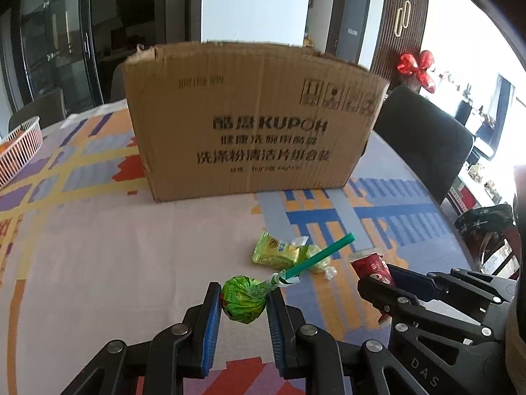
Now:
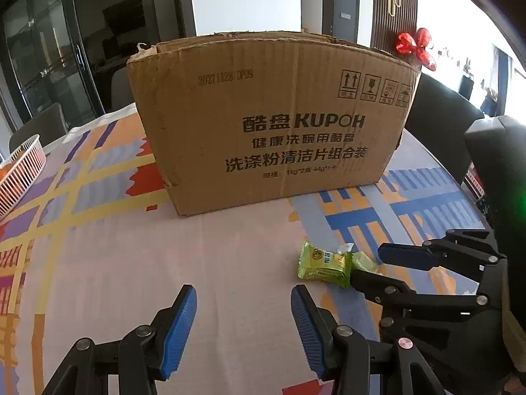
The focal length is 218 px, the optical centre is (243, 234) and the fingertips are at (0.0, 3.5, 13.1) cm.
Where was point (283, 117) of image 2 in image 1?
[248, 118]
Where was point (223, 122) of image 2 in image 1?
[196, 120]
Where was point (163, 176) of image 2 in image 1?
[144, 162]
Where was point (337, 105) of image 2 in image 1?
[300, 110]
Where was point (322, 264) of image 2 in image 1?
[276, 252]
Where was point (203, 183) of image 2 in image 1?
[177, 172]
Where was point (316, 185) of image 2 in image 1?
[281, 184]
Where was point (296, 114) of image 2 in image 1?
[260, 116]
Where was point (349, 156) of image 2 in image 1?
[312, 158]
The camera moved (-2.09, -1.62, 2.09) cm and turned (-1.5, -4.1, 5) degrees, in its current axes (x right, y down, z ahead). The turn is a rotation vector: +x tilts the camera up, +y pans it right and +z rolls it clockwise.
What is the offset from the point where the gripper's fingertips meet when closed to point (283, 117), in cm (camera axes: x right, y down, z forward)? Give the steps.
Same point in image 1: (248, 118)
Lens distortion: too large to triangulate
Depth by eye: about 13.4 cm
Right of the camera: about 2.8 cm
Down from the camera: about -8.2 cm
Offset = (right, down, depth) - fingertips = (2.8, -8.2, 13.4) - (0.0, 3.5, 13.1) = (2.8, -11.7, 0.3) cm
Between the fingers? no
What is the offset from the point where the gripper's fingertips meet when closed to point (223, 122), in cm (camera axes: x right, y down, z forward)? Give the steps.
Same point in image 1: (196, 120)
Lens distortion: too large to triangulate
Depth by eye: about 13.1 cm
Right of the camera: about -1.3 cm
Down from the camera: about -7.4 cm
Offset = (right, down, depth) - fingertips = (-1.3, -7.4, 13.1) - (0.0, 3.5, 13.1) = (-1.3, -10.9, 0.0) cm
Between the fingers? no
